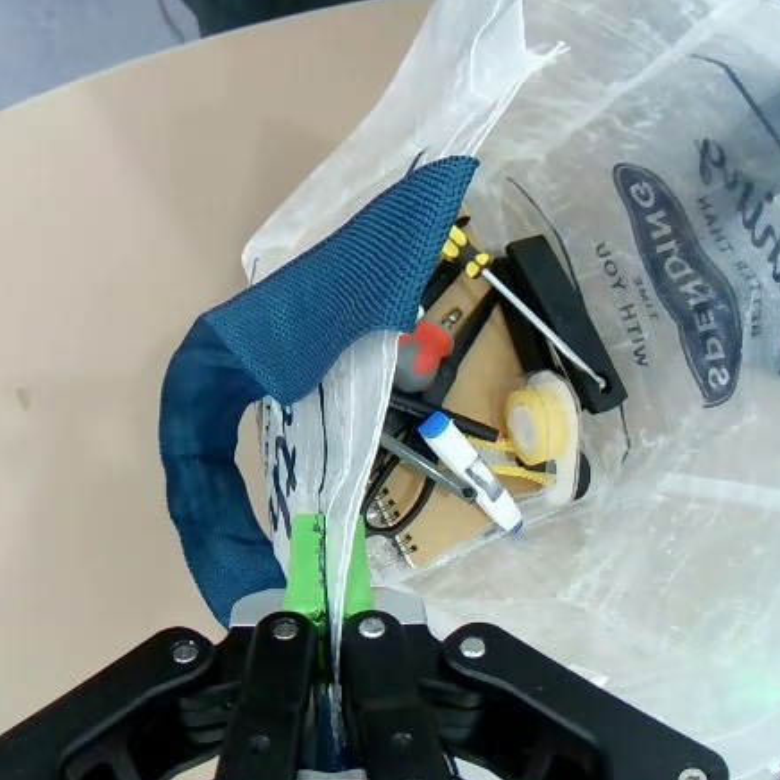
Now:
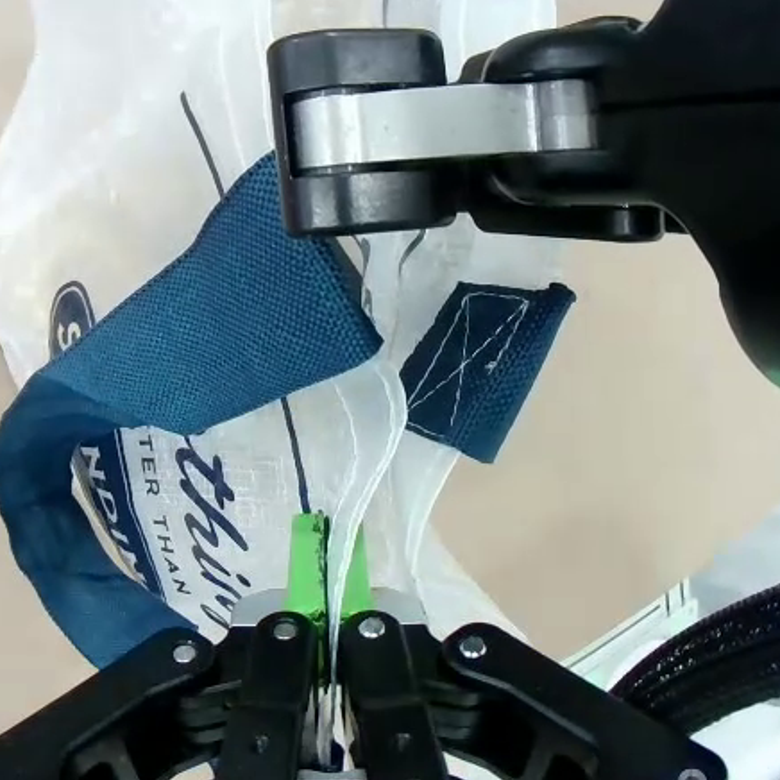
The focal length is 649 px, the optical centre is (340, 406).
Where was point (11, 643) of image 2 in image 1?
hidden
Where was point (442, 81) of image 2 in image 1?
moved
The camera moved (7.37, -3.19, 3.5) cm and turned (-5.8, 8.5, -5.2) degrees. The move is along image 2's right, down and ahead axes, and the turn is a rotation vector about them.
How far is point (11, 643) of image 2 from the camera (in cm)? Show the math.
Same point in image 1: hidden, so can't triangulate
Depth by eye: about 35.5 cm
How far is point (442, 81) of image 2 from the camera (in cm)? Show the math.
Same point in image 1: it moved, so can't triangulate
Depth by eye: about 8.2 cm
